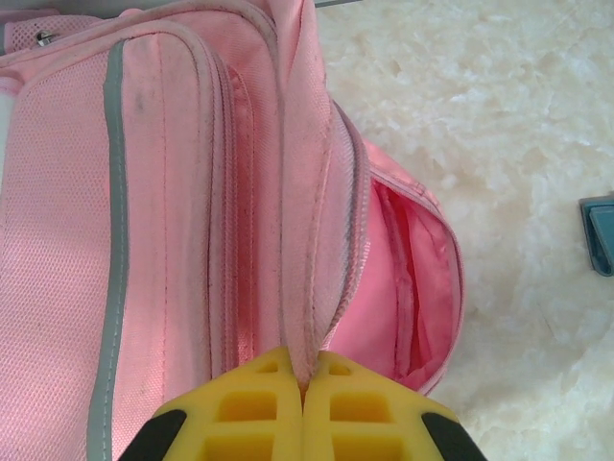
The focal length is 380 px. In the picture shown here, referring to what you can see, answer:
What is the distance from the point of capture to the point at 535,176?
396 millimetres

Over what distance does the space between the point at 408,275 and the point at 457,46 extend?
27.1 cm

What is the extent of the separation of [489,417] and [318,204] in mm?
357

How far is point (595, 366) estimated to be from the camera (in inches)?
14.49

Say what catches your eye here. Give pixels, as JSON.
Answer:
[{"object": "student bag", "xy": [173, 211]}]

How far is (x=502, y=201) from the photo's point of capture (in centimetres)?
38.4

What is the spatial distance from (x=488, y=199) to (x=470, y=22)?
0.20 metres

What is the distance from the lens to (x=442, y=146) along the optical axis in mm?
384

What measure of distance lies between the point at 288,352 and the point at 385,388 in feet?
0.08

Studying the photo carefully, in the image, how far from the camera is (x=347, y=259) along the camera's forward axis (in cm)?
8.2

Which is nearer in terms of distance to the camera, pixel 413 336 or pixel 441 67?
pixel 413 336

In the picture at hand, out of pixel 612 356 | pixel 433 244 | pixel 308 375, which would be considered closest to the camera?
pixel 308 375

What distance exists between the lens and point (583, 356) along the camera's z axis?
1.207ft

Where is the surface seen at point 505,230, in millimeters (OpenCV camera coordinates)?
(206, -3, 379)

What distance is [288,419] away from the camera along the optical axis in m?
0.06

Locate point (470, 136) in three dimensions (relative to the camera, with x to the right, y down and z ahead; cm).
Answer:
(17.7, -10.1, 39.2)

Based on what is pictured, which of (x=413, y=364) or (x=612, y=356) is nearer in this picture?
(x=413, y=364)

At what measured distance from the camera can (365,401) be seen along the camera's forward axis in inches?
2.84
